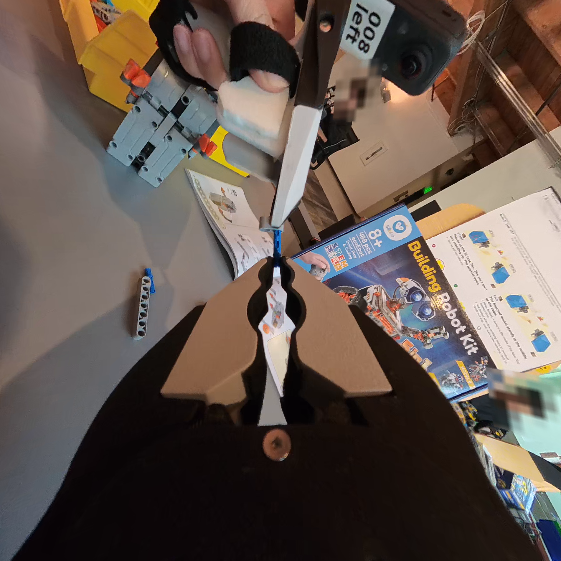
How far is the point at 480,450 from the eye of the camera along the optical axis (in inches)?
58.83

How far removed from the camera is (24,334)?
142mm

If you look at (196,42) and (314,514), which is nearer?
(314,514)

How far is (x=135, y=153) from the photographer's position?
0.810 ft

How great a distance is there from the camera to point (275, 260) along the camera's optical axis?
0.14m

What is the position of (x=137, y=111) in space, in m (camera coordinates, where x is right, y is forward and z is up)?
(-0.133, 0.220, 0.157)

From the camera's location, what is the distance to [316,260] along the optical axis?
419 millimetres

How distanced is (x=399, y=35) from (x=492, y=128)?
23.011 ft

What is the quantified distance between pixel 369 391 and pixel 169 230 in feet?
0.87

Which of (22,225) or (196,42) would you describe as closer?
(196,42)

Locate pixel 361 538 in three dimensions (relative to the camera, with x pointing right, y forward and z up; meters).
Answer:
(0.013, 0.039, -0.042)

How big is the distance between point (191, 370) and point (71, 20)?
0.38 meters

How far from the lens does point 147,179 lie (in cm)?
26.9

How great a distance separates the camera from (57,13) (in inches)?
10.73

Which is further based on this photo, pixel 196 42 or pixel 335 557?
pixel 196 42

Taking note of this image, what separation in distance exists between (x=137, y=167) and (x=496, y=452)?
2.24 m

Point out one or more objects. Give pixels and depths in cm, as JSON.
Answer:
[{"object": "thin blue pin", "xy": [277, 244], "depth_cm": 14.7}, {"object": "kit box", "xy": [396, 303], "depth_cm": 39.4}, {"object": "holed beam", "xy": [142, 305], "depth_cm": 20.3}, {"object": "connector", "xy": [265, 224], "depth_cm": 14.4}, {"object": "grey block assembly", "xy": [163, 125], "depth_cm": 22.8}]

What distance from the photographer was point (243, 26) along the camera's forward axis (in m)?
0.12
